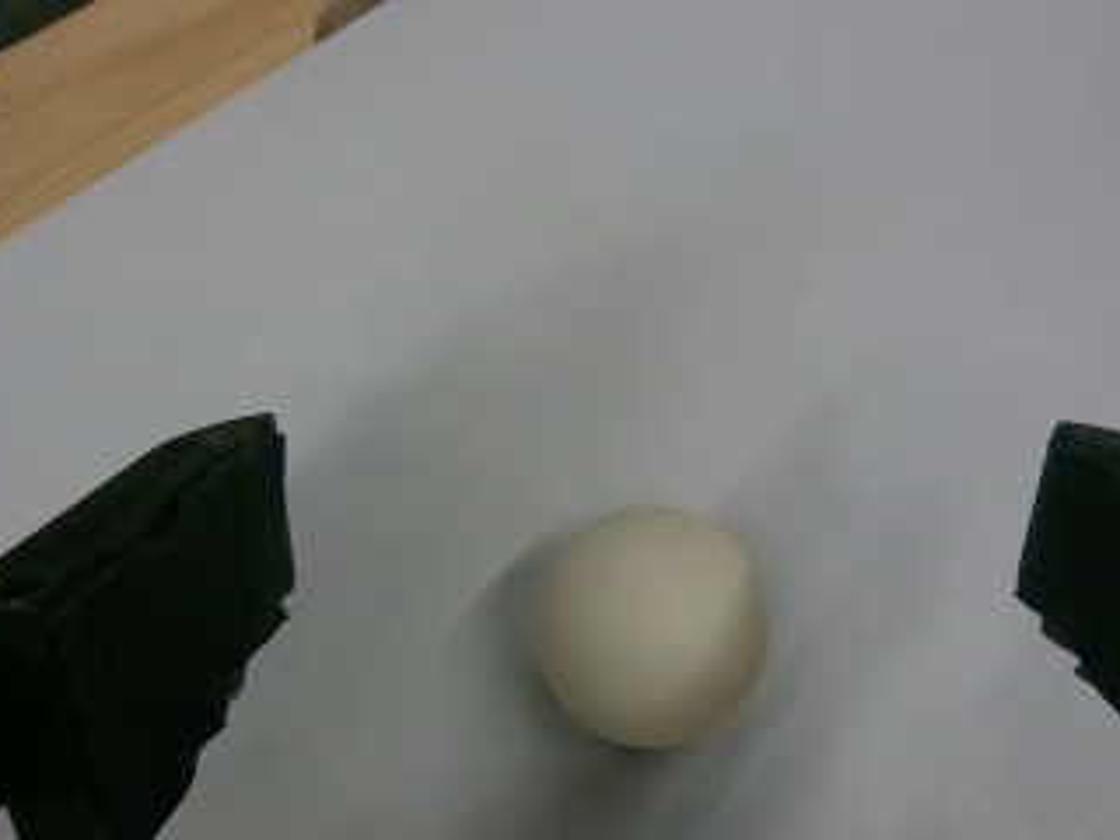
The width of the smooth cream ball is 37 millimetres.
